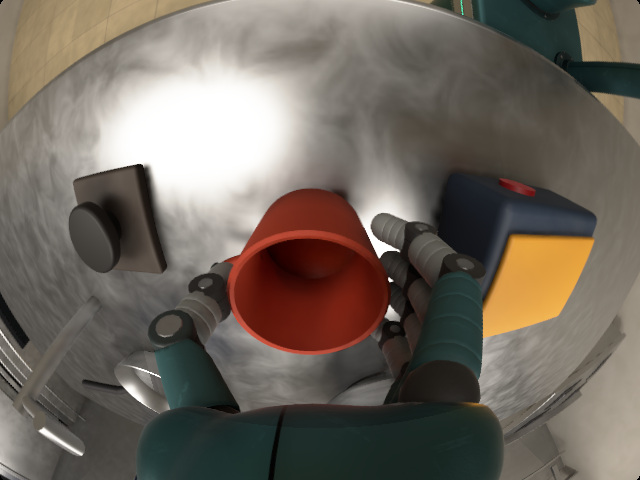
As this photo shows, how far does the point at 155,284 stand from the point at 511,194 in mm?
338

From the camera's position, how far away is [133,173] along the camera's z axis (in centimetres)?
15.5

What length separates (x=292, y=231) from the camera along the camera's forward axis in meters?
0.105

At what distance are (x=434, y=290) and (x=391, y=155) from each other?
12.9 cm

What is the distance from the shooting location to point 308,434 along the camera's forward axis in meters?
0.026

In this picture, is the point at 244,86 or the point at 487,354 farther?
the point at 487,354

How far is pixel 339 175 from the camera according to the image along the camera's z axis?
17.8cm

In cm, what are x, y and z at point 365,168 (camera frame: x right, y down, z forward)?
(3.5, -5.5, 17.6)

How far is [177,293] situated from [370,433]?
266mm

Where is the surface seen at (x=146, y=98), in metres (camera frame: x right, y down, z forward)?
(-0.147, -0.120, 0.140)

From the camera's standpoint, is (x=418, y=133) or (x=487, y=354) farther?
(x=487, y=354)

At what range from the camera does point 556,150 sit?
0.157m

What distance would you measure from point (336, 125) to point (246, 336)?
24.3 centimetres

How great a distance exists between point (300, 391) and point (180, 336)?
12.38 inches

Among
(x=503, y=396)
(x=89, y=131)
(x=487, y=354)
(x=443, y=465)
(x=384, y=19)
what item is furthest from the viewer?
(x=503, y=396)

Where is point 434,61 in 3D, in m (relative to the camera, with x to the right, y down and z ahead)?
(0.088, -0.138, 0.134)

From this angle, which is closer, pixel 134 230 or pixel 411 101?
pixel 411 101

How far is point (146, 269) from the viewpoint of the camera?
0.199 meters

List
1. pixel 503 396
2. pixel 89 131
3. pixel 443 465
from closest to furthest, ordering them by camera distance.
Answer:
pixel 443 465 < pixel 89 131 < pixel 503 396

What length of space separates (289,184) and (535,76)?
26.7 cm

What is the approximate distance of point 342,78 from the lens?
5.68 inches

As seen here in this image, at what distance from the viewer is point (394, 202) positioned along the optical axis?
0.188m

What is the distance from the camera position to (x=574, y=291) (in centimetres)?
26.0
